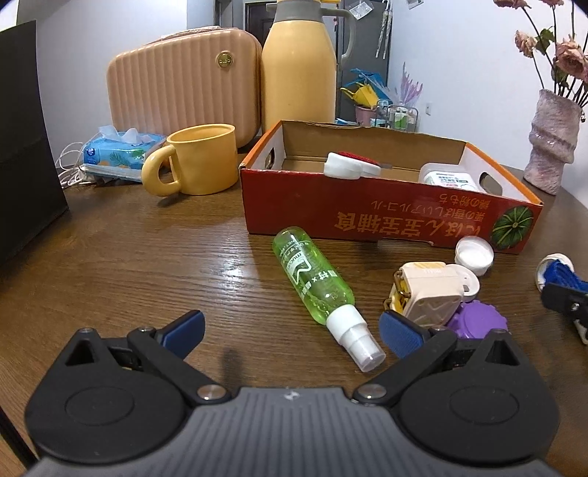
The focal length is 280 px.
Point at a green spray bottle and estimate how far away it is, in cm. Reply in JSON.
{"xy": [327, 297], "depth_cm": 17.2}
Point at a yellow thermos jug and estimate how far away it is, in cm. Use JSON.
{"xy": [298, 62], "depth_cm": 38.0}
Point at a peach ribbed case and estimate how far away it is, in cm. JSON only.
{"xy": [170, 85], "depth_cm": 39.3}
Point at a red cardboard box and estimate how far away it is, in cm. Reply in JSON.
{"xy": [286, 189], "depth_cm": 23.5}
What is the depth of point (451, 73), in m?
1.17
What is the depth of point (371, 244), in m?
0.26
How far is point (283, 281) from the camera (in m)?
0.22
